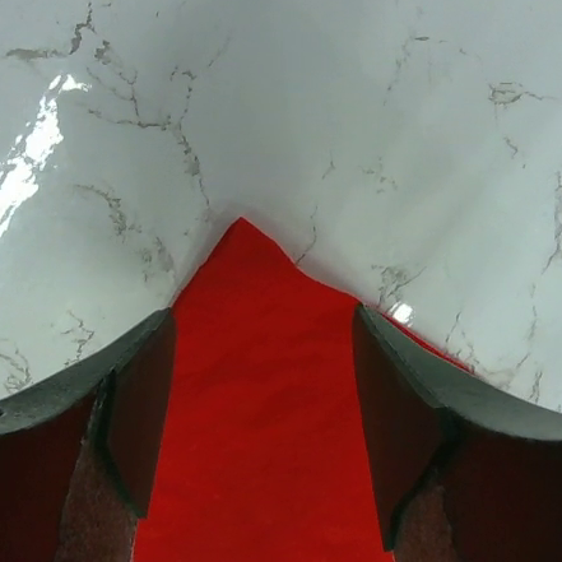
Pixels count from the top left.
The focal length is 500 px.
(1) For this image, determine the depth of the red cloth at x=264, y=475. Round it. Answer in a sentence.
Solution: That's 21 cm.
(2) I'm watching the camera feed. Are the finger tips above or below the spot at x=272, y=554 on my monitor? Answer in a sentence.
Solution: The finger tips appear above the spot at x=272, y=554 in the picture.
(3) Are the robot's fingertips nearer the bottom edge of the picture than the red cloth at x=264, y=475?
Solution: No.
